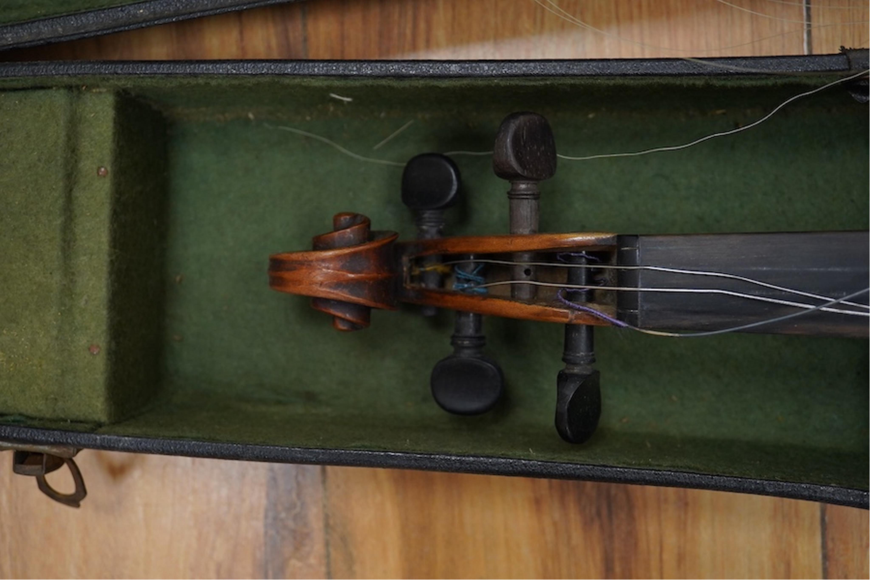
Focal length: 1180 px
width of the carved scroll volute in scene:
3.8 centimetres
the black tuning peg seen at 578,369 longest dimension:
5.4 centimetres
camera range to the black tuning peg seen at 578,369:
34.3 centimetres
